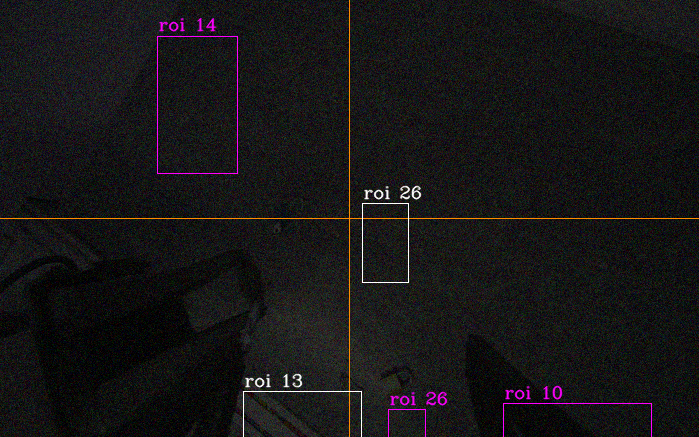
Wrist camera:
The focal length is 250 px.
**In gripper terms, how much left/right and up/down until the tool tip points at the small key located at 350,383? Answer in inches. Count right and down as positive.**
0, 11

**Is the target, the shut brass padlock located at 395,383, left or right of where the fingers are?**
right

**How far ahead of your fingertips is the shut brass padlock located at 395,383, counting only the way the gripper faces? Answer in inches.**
5

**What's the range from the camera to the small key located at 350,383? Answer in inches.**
14

